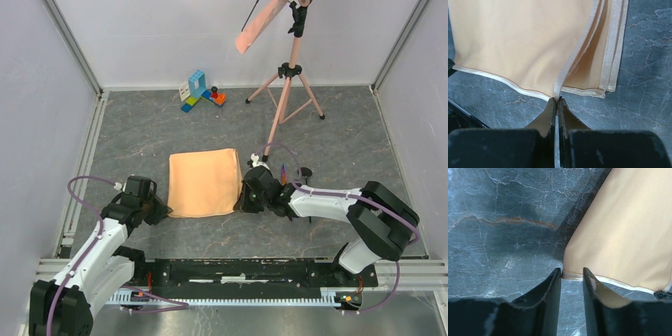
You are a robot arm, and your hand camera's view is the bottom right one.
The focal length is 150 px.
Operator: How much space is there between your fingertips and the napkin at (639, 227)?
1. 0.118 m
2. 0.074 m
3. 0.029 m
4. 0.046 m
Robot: 1
